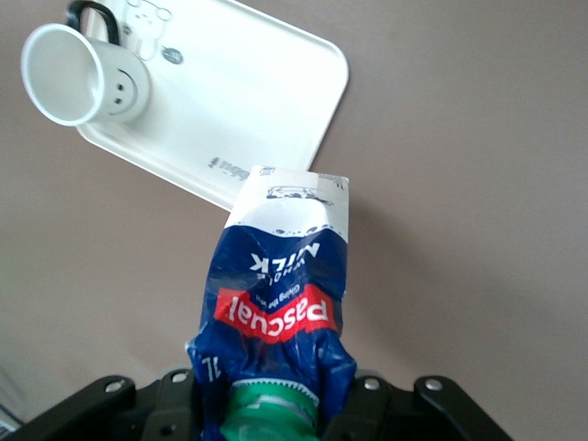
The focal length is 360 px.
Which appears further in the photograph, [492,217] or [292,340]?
[492,217]

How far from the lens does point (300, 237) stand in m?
0.149

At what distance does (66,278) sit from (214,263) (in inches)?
20.59

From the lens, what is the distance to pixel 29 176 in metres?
0.506

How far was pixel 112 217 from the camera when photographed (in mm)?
494

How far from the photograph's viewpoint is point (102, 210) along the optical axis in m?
0.495

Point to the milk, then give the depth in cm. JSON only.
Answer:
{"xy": [280, 286], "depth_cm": 13.1}

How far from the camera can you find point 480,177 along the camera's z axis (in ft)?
1.247

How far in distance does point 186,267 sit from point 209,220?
0.266ft

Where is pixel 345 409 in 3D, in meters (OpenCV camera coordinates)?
(0.014, 0.052, 0.099)

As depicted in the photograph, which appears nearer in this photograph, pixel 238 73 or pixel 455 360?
pixel 238 73

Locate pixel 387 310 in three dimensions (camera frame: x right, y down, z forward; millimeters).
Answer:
(114, 111, 444)

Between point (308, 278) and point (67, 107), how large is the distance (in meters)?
0.400

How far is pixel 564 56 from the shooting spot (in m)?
0.335

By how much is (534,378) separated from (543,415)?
56 millimetres

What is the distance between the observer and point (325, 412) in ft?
0.303

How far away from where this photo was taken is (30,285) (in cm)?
56.3

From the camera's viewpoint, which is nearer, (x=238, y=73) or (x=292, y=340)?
(x=292, y=340)
